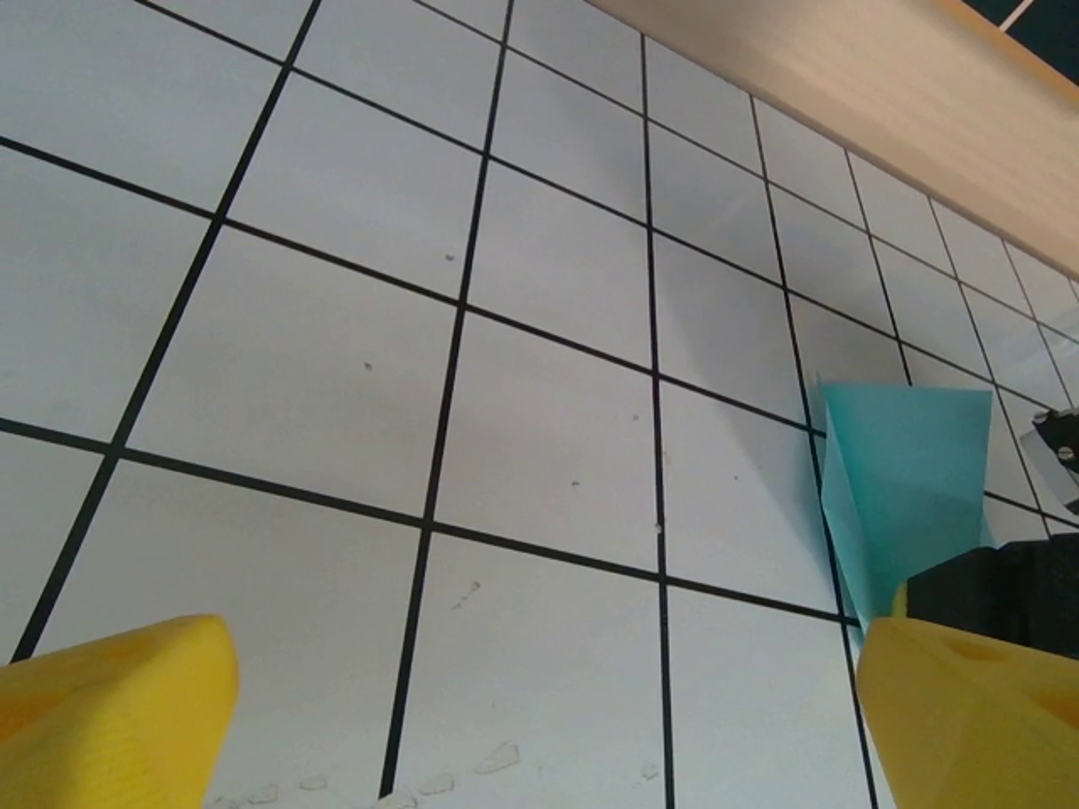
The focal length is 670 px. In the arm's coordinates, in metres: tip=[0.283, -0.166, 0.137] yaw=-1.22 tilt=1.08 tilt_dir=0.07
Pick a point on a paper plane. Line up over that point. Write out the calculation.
Paper plane: pixel (902, 481)
Spot straight below the gripper: (331, 732)
Error right in the image ≈ 0.256 m
Error up in the image ≈ 0.124 m
Image right, in the arm's axes = (cos(yaw), sin(yaw)) = (cos(-1.22), sin(-1.22)) = (0.344, -0.939)
Image up, in the arm's axes = (-sin(yaw), cos(yaw)) = (0.939, 0.344)
Move = error right * image right + error up * image up = 0.256 * (0.344, -0.939) + 0.124 * (0.939, 0.344) = (0.204, -0.198) m
Target = tip + move = (0.283, -0.166) + (0.204, -0.198) = (0.487, -0.364) m
Length of the move = sqrt(0.204^2 + (-0.198)^2) = 0.284 m
Lined up to begin with (within 0.02 m)? 0.284 >= 0.02, so no
